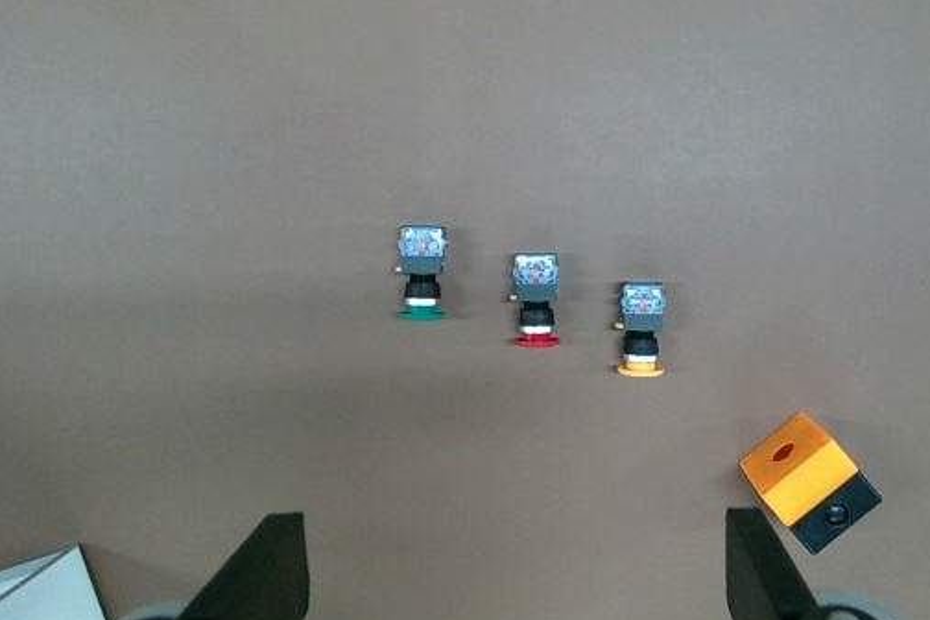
Query: Relative to my fingertips, how far to the side is the orange block @ column 799, row 464?
A: right 19.7 cm
B: left 19.7 cm
Result: A
Query: The orange block @ column 799, row 464 — how far ahead of the fingertips along the approach axis?
A: 36.9 cm
B: 61.2 cm
C: 22.3 cm
Result: A
